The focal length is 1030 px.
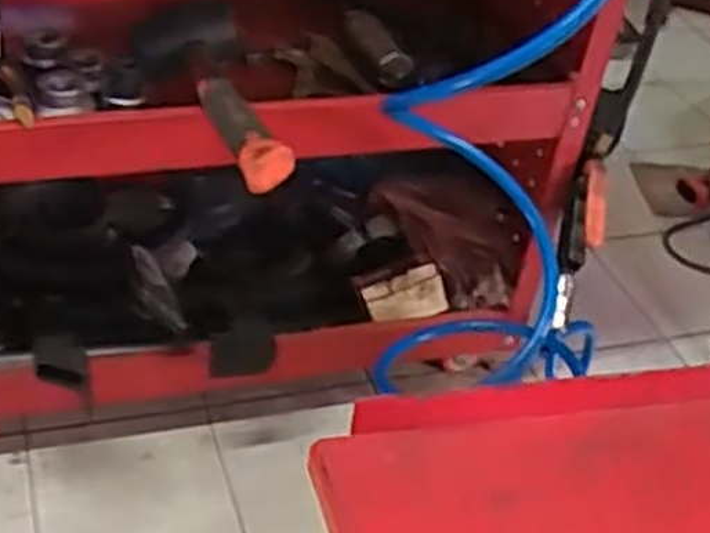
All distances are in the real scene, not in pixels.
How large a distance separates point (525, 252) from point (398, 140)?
10.09 inches

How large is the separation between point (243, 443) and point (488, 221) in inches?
14.79

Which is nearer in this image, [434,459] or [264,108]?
[434,459]

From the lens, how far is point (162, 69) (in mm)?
984

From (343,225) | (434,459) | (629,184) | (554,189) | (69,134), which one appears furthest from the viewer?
(629,184)

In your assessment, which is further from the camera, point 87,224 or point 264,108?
point 87,224

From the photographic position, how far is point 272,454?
1119mm

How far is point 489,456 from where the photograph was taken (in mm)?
749

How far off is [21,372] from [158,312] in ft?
0.484

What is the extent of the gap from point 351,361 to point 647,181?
0.749 metres

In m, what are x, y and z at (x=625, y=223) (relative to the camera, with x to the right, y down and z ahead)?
(0.399, -0.069, 1.588)

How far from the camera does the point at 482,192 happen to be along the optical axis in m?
1.206

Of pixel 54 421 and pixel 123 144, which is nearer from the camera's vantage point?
pixel 123 144

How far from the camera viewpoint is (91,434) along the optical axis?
1118 mm

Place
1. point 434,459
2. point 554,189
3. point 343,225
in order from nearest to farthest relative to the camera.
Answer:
point 434,459 → point 554,189 → point 343,225

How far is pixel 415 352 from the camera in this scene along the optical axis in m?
1.144

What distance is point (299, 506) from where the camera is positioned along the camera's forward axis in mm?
1074

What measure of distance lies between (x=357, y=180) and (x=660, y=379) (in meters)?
0.520

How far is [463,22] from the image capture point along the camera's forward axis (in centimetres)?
118.9

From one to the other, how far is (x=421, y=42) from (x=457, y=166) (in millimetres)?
156

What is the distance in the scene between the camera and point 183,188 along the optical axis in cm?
130.8

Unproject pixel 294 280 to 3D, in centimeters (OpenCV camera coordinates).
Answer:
(-7.0, 1.6, 120.0)

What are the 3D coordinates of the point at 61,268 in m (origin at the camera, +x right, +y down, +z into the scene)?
(-0.311, 0.003, 1.078)
